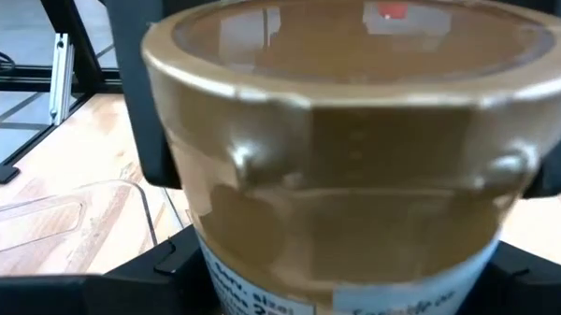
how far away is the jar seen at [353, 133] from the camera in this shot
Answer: Roughly 0.039 m.
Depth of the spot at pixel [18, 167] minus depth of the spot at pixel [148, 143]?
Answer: Just about 0.358 m.
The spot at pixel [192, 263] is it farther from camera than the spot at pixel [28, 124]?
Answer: no
